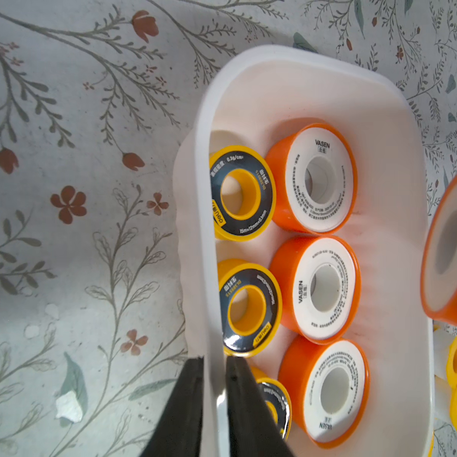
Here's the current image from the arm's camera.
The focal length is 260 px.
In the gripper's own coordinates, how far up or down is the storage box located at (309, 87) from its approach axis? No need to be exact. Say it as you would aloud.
nine centimetres up

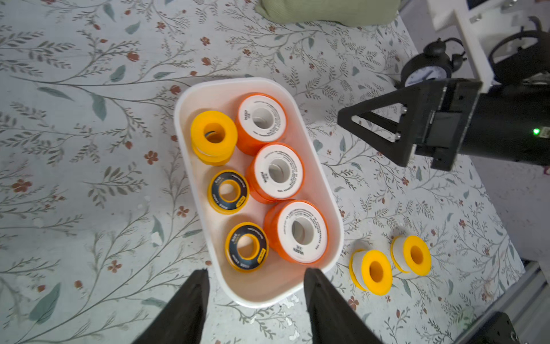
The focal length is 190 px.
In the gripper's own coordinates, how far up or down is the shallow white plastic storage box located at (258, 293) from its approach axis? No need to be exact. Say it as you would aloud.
eleven centimetres down

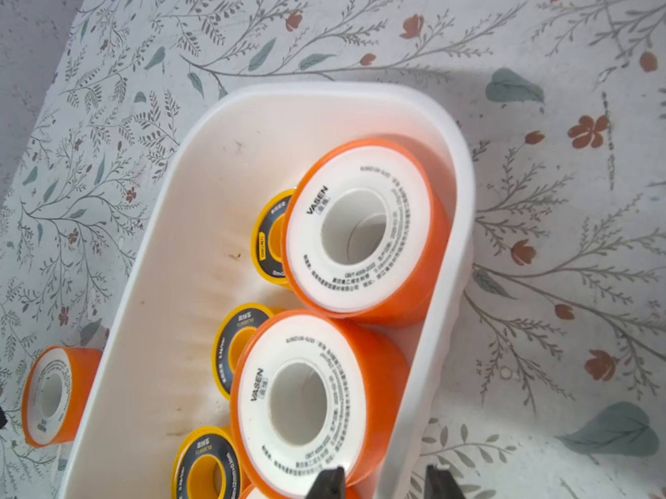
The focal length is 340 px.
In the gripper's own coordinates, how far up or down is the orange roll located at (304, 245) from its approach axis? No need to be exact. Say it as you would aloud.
four centimetres up

